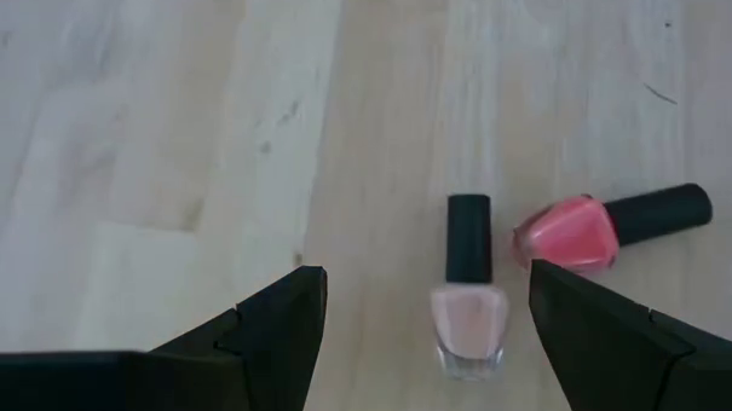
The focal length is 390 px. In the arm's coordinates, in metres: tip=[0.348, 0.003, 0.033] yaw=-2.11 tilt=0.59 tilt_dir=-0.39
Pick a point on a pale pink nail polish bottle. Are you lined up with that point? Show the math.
Pale pink nail polish bottle: at (468, 310)
Spot straight below the gripper: (428, 279)
Error right in the picture ≈ 0.013 m
Error up in the picture ≈ -0.011 m
Picture right, in the arm's axes = (cos(yaw), sin(yaw)) = (cos(-2.11), sin(-2.11)) = (-0.513, -0.858)
Picture up, in the arm's axes = (-sin(yaw), cos(yaw)) = (0.858, -0.513)
Move = error right · picture right + error up · picture up = 0.013 · (-0.513, -0.858) + (-0.011) · (0.858, -0.513) = (-0.016, -0.006) m
Target = tip + move = (0.348, 0.003) + (-0.016, -0.006) = (0.332, -0.003) m
Length of the move = √((-0.016)² + (-0.006)²) = 0.017 m
Lined up (within 0.02 m)? 0.017 < 0.02, so yes
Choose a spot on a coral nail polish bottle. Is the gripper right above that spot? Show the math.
Coral nail polish bottle: at (582, 230)
Spot straight below the gripper: (428, 279)
Error right in the picture ≈ 0.051 m
Error up in the picture ≈ 0.014 m
Picture right, in the arm's axes = (cos(yaw), sin(yaw)) = (cos(-2.11), sin(-2.11)) = (-0.513, -0.858)
Picture up, in the arm's axes = (-sin(yaw), cos(yaw)) = (0.858, -0.513)
Move = error right · picture right + error up · picture up = 0.051 · (-0.513, -0.858) + 0.014 · (0.858, -0.513) = (-0.014, -0.051) m
Target = tip + move = (0.348, 0.003) + (-0.014, -0.051) = (0.334, -0.048) m
Length of the move = √((-0.014)² + (-0.051)²) = 0.053 m
Lined up (within 0.02 m)? 0.053 ≥ 0.02, so no
